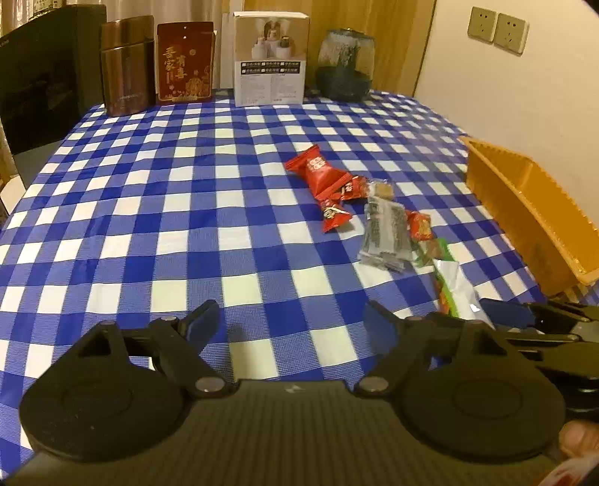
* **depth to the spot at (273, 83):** 46 centimeters
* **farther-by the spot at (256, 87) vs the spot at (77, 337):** 32 centimeters
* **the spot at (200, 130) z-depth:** 39 centimeters
